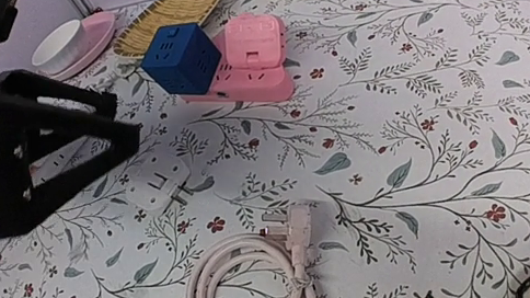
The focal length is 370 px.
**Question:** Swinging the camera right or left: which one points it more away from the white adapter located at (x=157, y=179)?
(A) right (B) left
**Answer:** (A)

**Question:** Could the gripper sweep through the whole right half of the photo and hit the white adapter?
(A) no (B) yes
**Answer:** (A)

